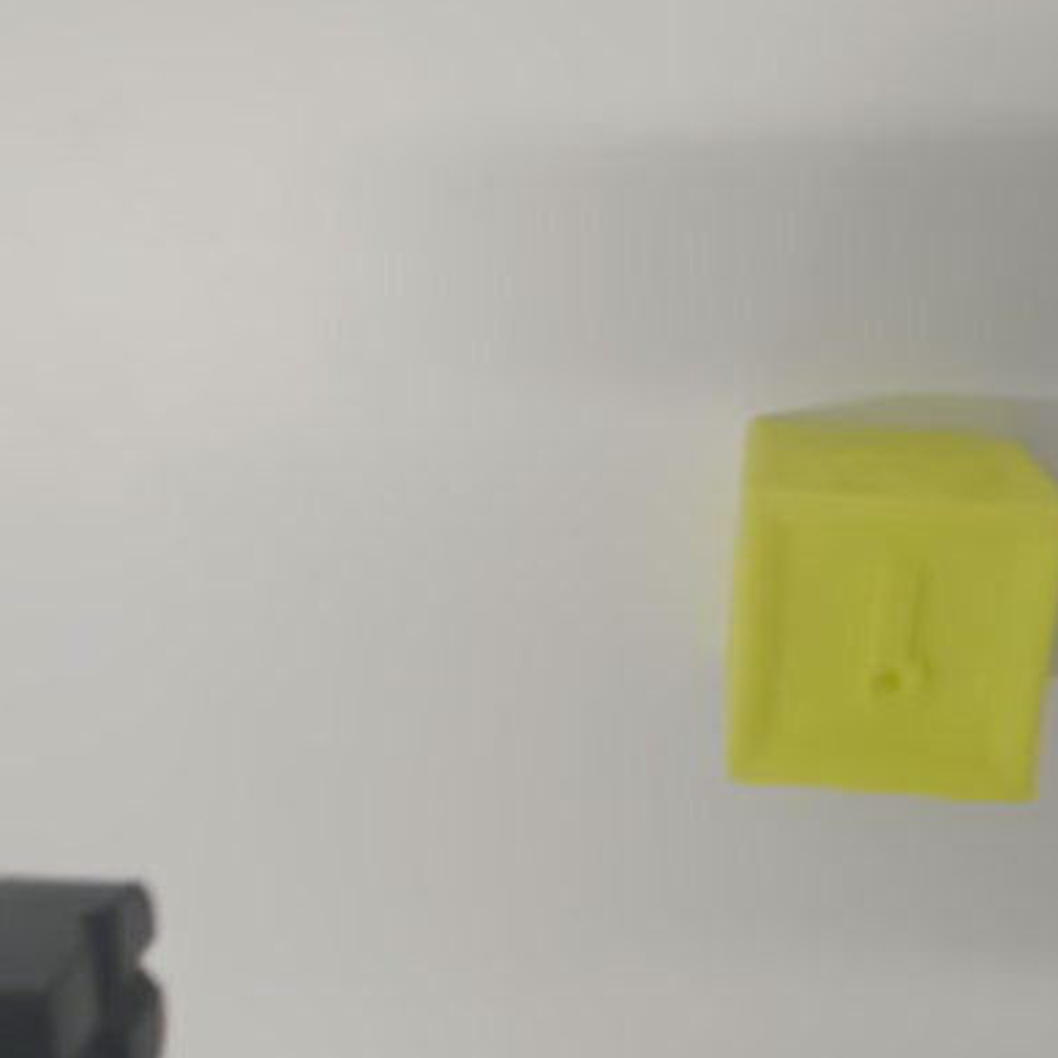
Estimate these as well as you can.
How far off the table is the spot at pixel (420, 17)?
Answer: 0.0 inches
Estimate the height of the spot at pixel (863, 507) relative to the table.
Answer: 1.9 inches
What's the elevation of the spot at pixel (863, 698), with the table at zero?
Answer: 2.0 inches
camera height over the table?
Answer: 10.7 inches
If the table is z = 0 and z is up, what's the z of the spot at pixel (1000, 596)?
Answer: 1.9 inches
